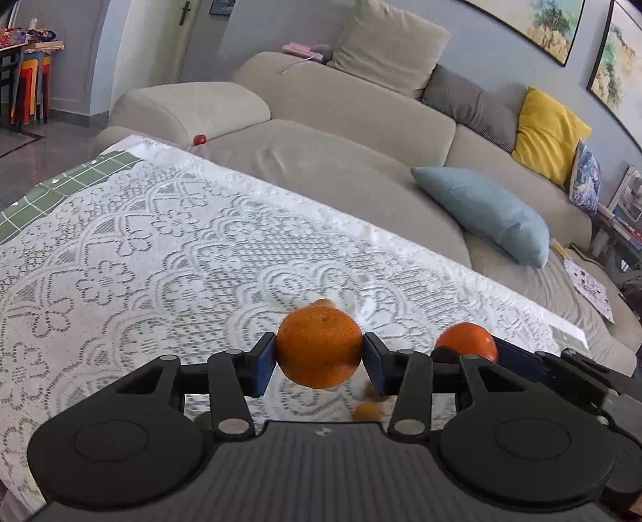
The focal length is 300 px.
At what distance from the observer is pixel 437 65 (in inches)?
41.85

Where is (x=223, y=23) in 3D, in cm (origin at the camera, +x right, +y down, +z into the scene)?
(-84.9, -209.9, 181.8)

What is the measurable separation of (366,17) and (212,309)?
1320 millimetres

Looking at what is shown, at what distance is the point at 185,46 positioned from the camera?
2004mm

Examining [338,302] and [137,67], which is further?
[137,67]

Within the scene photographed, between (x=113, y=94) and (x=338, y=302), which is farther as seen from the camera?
(x=113, y=94)

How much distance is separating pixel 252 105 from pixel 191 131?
0.416 metres

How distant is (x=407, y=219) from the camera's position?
636mm

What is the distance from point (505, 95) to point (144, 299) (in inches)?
62.80

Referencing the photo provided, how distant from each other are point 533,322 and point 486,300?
0.458ft

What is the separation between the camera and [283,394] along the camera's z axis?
0.783 ft

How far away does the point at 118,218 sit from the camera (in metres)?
0.330

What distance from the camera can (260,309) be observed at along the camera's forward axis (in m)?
0.305

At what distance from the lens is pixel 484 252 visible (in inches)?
27.21

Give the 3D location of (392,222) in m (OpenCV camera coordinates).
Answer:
(0.144, -0.094, 0.602)

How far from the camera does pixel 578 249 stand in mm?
1099

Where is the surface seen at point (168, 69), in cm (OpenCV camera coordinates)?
(-143.7, -184.9, 205.6)

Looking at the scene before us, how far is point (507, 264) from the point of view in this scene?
670mm

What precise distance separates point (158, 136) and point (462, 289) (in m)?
0.768

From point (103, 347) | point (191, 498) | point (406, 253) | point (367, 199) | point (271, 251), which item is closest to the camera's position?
point (191, 498)

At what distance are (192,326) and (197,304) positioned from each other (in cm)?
2.8

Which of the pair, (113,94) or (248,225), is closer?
(248,225)

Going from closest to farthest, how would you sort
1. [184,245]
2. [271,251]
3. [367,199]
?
[184,245]
[271,251]
[367,199]
